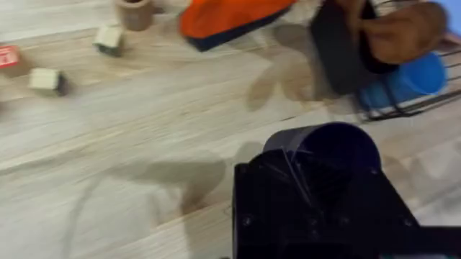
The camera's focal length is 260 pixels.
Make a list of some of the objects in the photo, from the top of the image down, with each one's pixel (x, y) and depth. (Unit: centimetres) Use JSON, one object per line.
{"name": "brown cup", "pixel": [134, 15], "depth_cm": 39.3}
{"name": "brown wooden spoon", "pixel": [405, 34], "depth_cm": 28.9}
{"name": "white toy block", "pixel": [108, 40], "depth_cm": 38.4}
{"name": "blue cup", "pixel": [426, 75], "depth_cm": 40.6}
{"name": "white toy block", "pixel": [46, 81], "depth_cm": 35.3}

